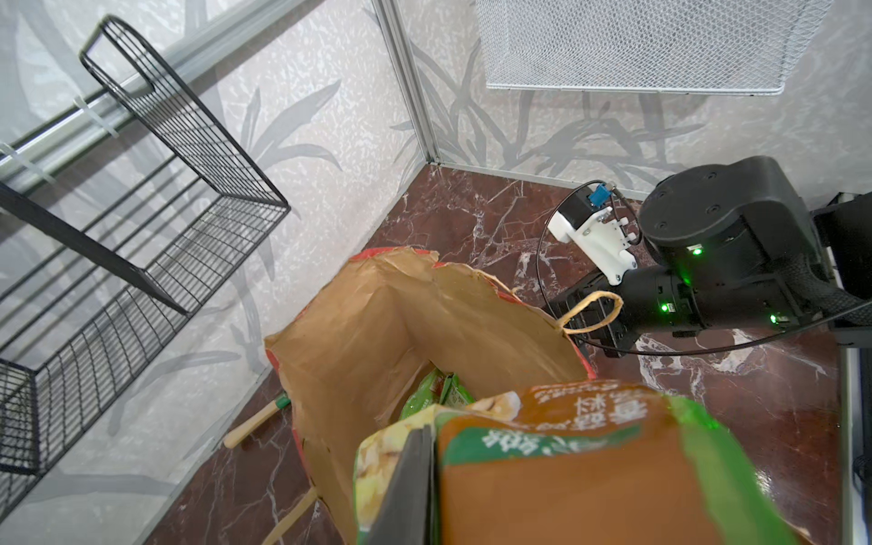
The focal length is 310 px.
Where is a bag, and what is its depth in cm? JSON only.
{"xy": [407, 314], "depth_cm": 35.4}
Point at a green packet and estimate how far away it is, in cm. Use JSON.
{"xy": [440, 390], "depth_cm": 41.5}
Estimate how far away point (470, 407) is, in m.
0.100
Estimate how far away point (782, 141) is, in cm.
44.0
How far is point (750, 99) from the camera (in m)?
0.428
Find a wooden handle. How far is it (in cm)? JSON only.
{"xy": [240, 432], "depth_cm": 47.8}
